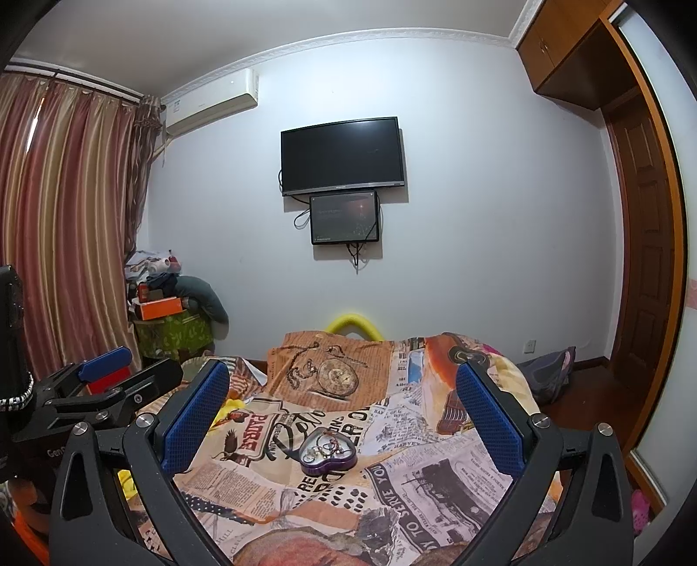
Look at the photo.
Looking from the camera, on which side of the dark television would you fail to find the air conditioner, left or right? Right
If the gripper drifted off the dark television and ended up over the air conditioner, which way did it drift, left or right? Left
